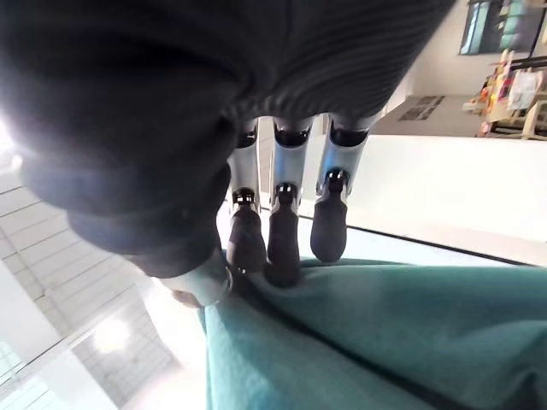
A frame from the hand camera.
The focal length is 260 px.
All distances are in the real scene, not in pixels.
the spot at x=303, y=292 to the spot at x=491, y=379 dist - 2.9 inches
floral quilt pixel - not in view
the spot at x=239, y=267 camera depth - 4.6 inches
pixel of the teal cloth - x=409, y=341
